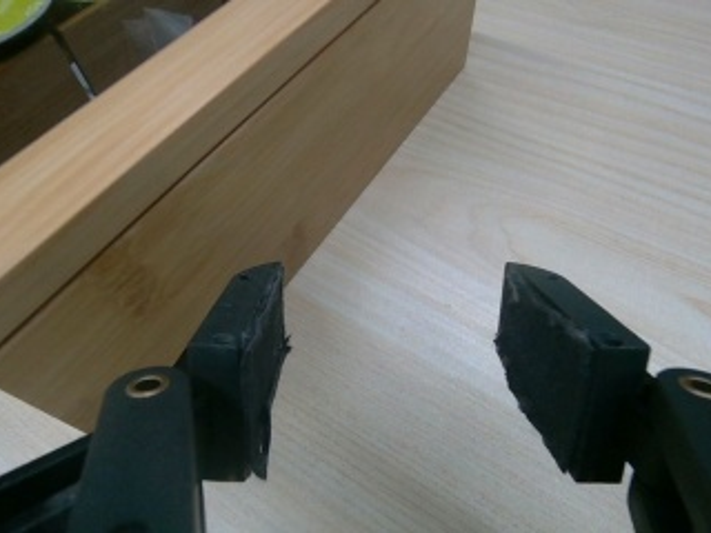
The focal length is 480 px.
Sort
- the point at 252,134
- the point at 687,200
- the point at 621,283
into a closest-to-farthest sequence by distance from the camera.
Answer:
the point at 252,134
the point at 621,283
the point at 687,200

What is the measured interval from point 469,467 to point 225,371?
0.10 m

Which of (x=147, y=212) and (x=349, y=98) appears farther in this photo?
(x=349, y=98)

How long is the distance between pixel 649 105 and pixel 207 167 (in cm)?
21.4

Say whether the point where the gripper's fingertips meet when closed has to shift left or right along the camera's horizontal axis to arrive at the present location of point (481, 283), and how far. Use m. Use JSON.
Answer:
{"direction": "right", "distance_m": 0.038}

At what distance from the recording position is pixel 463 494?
13.8 cm

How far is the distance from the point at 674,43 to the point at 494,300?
195 millimetres

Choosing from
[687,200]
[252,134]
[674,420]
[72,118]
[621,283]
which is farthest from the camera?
[687,200]

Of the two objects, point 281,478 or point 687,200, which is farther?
point 687,200

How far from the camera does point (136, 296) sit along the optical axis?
0.368 feet

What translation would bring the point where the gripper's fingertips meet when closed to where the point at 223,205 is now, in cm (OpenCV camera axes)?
(-4.2, -2.2, 1.3)

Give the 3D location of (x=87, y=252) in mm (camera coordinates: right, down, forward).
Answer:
(-53, -3, 94)

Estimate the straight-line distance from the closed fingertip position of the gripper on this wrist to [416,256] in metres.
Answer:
0.07

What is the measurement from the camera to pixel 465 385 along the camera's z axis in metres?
0.16

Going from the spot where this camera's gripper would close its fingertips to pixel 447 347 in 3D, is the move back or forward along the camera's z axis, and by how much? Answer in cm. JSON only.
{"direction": "forward", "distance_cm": 5.1}

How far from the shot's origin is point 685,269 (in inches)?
6.95

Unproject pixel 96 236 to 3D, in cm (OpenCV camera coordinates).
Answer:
(-5.1, -0.6, 9.4)

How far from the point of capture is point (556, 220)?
0.19 meters

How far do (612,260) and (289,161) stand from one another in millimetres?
124

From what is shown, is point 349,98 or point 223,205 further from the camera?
point 349,98

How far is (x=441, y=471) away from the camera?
141 mm

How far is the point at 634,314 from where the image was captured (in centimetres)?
16.8

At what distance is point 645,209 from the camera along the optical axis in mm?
193

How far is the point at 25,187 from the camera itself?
9.2 cm

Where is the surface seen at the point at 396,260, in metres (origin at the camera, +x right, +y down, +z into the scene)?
(0.016, -0.002, 0.183)

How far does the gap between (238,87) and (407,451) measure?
0.11 m

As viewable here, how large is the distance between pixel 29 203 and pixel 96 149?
0.055 ft
